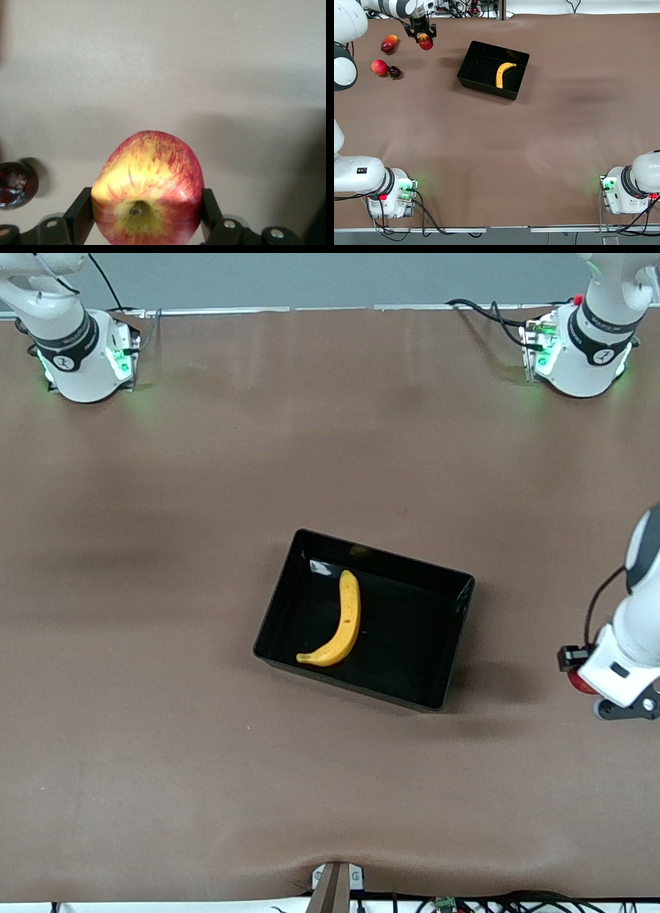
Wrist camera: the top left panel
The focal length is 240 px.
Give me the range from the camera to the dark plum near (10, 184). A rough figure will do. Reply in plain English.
Its depth is about 30 centimetres.

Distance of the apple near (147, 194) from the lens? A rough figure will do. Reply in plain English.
Depth: 13 centimetres.

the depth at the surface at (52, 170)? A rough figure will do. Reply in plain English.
34 centimetres.

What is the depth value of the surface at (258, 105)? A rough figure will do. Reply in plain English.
Its depth is about 29 centimetres.

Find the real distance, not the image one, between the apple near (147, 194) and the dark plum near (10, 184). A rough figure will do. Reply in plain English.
Estimated: 25 centimetres.

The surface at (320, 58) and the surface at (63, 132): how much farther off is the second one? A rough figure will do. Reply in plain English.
The surface at (63, 132) is 6 centimetres farther back.

